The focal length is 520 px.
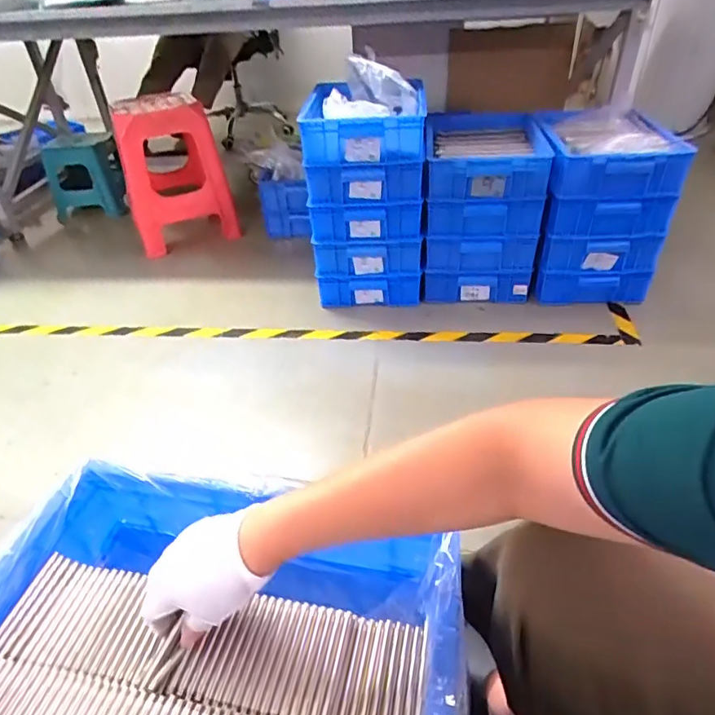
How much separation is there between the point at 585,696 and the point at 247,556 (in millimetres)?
260

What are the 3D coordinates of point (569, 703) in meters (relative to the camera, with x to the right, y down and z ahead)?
(0.153, 0.249, 0.374)

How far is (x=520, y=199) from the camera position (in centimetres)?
126.5

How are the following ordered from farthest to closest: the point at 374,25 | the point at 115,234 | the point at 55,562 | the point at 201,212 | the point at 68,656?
the point at 115,234, the point at 201,212, the point at 374,25, the point at 55,562, the point at 68,656

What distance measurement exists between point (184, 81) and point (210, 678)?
2297mm

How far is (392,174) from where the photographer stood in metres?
1.22

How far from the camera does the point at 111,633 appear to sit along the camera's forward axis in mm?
459

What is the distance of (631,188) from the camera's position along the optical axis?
1247 mm

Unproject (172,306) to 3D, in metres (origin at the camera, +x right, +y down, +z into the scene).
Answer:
(-0.520, -0.142, 1.467)

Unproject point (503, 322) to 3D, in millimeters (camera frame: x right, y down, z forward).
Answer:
(413, -99, 1475)

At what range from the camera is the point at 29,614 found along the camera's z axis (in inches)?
18.27

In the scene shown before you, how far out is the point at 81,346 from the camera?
54.86 inches

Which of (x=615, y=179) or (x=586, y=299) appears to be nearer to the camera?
(x=615, y=179)

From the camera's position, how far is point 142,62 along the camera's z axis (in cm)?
203.7

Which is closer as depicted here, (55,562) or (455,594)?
(455,594)

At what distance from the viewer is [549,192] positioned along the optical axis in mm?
1256

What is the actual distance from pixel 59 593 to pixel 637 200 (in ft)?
4.50

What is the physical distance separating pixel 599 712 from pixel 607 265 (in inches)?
47.98

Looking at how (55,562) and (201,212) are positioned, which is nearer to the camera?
(55,562)

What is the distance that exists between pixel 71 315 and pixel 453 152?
3.759ft

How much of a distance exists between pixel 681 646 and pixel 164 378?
51.81 inches

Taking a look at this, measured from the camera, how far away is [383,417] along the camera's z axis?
1.23 m

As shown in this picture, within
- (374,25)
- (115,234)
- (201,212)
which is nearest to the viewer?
(374,25)
